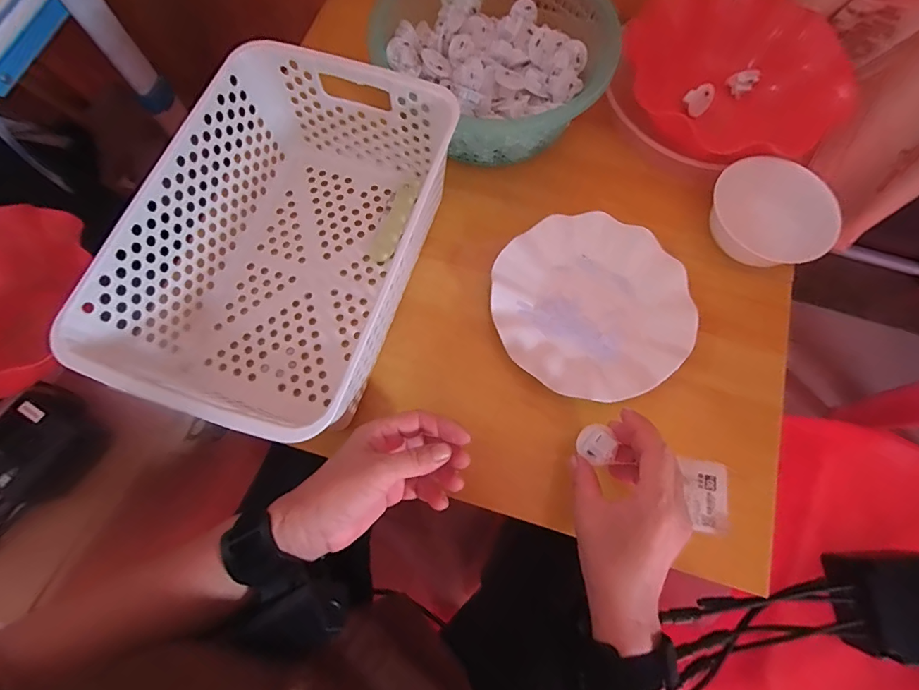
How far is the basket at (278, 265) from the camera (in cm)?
38.7
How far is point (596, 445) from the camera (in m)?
0.345
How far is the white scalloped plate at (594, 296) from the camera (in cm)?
42.2
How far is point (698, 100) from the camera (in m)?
0.485
